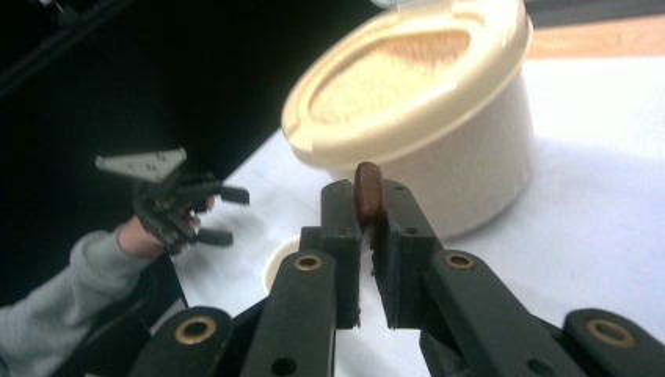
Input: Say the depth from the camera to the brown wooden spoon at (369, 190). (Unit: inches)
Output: 3.7 in
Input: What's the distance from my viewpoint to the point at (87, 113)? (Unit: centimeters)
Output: 101.2 cm
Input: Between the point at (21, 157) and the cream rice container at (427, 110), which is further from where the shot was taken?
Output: the point at (21, 157)
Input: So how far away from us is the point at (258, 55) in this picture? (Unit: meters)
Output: 1.235 m
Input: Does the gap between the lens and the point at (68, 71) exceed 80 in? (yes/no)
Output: no
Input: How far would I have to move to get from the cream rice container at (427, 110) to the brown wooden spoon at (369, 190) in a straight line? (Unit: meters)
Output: 0.125 m
